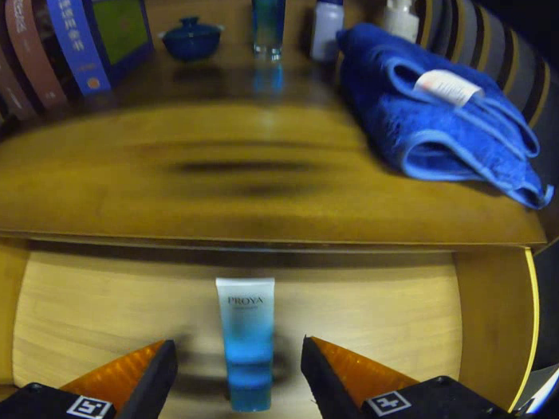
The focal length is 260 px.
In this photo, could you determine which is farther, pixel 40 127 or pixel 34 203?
pixel 40 127

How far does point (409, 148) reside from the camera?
118 mm

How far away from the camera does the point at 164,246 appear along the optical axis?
105 millimetres

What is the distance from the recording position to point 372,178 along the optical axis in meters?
0.136

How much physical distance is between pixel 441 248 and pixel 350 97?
0.144 metres

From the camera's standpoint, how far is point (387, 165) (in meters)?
0.145

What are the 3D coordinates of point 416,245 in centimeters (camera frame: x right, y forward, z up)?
(6.7, 11.4, -1.8)

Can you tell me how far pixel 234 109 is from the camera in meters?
0.171

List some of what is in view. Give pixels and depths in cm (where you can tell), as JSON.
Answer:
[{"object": "wooden counter", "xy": [200, 196], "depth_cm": 11.9}, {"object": "open wooden drawer", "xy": [80, 308]}, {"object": "glass", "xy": [267, 15]}, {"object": "folded towel", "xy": [439, 117], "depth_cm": 11.3}, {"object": "lidded bowl", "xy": [192, 38]}, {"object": "bottle", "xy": [325, 24]}]

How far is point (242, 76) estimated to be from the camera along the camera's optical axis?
212 mm

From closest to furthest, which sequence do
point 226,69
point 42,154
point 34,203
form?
1. point 34,203
2. point 42,154
3. point 226,69

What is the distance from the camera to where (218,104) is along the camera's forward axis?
17.4 centimetres

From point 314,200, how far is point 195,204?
0.055m

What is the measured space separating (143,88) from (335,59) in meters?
0.221

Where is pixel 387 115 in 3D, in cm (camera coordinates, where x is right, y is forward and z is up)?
(6.0, 12.4, 5.9)

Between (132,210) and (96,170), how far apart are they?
0.163 feet

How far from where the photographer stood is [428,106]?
11.4 cm

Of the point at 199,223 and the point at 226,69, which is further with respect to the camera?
the point at 226,69
